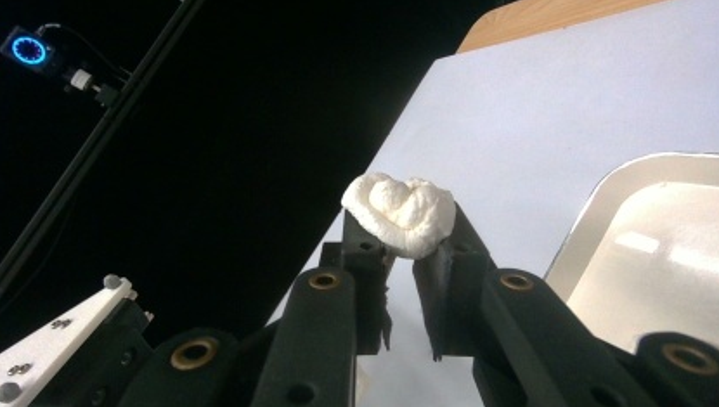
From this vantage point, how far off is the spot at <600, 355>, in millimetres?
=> 52 millimetres.
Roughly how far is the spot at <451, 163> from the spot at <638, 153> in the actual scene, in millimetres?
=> 164 millimetres.
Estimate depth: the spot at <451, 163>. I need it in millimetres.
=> 371 millimetres.
